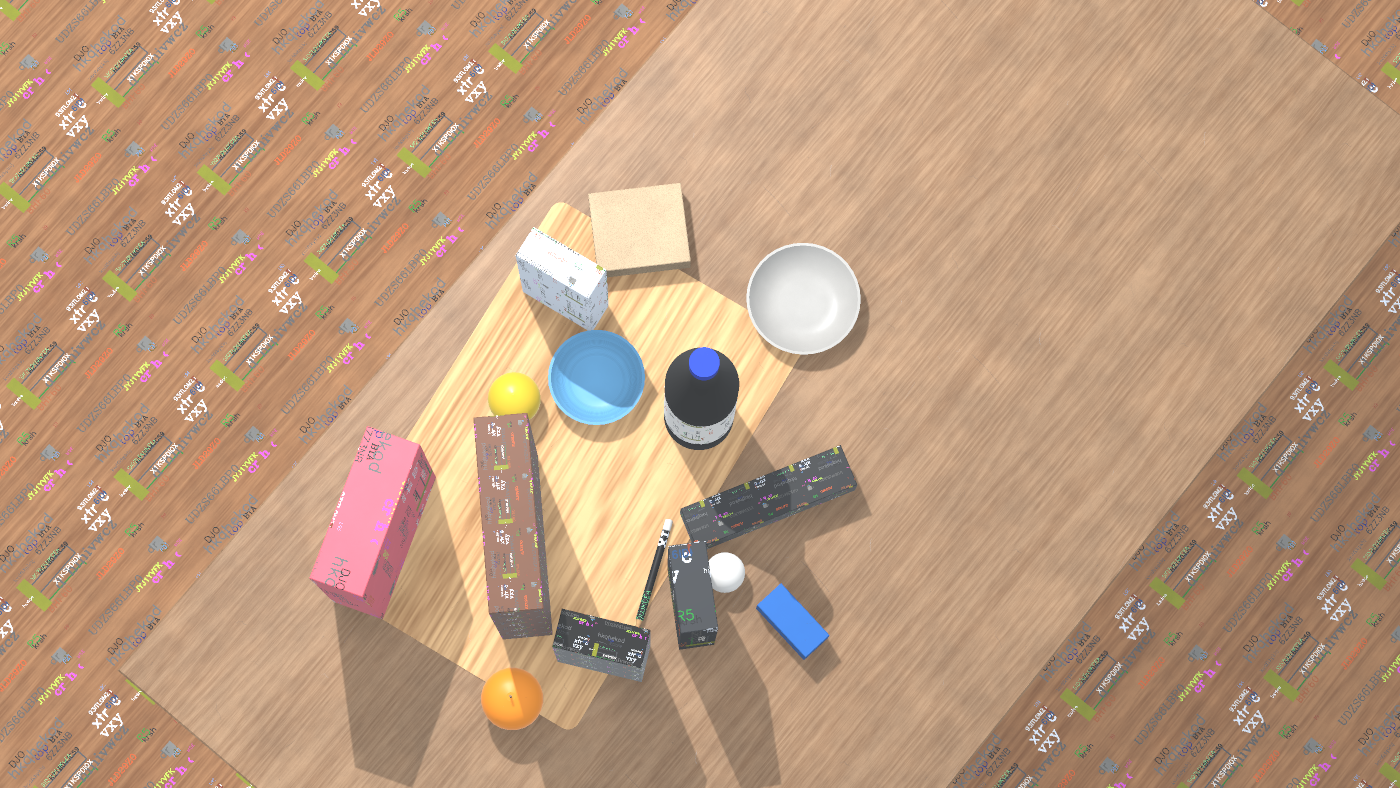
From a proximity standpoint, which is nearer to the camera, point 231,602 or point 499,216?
point 231,602

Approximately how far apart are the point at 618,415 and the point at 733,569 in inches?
8.24

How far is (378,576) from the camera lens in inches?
111.18

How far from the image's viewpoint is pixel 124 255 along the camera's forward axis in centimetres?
378.9

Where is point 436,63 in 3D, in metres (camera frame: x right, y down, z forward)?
(-0.363, -0.456, 3.846)

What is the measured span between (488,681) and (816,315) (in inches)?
21.01

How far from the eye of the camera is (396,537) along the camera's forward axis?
2.86 m

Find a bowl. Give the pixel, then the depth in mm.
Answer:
(596, 377), 3021 mm

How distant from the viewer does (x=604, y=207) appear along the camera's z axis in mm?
3027

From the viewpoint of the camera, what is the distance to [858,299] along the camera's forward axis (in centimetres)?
302.1

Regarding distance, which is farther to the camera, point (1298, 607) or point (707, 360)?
point (1298, 607)

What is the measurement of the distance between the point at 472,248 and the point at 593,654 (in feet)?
3.68

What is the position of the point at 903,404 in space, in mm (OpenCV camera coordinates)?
(221, 11, 3027)

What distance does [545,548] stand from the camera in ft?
9.81

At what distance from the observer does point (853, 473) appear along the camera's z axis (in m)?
3.01

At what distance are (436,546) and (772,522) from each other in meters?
0.36

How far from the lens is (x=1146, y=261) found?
3.06 metres

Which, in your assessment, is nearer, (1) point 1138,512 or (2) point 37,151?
(1) point 1138,512
